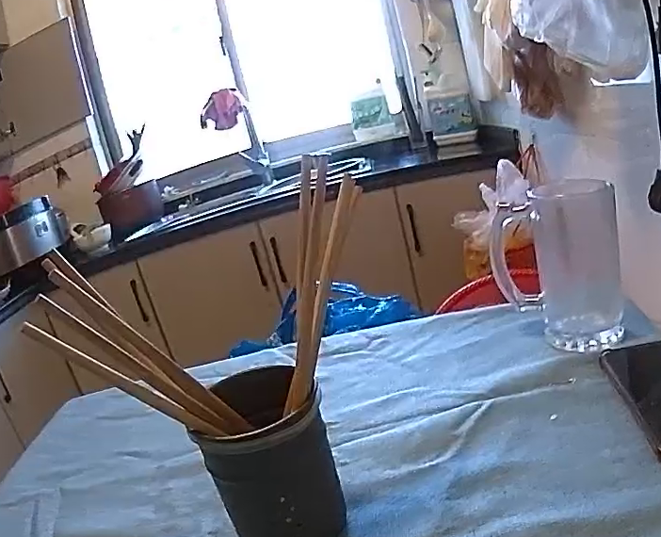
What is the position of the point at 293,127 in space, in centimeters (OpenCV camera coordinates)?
(-14.3, -52.7, 210.2)

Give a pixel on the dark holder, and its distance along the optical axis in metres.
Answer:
[279,483], 0.309 metres

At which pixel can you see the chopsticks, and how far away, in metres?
(316, 281), 0.327 metres

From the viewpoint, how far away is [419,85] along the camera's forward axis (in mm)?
1879

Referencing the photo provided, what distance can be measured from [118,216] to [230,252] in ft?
1.820

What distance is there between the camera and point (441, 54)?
1.780 meters

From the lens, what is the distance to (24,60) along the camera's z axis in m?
1.957

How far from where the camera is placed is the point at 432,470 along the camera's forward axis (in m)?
0.380

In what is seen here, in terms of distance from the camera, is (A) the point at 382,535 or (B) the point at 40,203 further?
(B) the point at 40,203

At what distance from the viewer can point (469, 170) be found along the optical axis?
148.8 cm

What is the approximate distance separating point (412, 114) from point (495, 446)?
1.630 m

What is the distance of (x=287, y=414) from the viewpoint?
32.8cm

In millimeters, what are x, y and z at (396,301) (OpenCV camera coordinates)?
(100, 51, 877)

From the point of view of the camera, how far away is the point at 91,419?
2.070 feet

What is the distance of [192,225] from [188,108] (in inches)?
29.86

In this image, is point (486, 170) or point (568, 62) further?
point (486, 170)

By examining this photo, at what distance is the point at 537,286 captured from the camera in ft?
3.278

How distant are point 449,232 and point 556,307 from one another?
103.2 centimetres
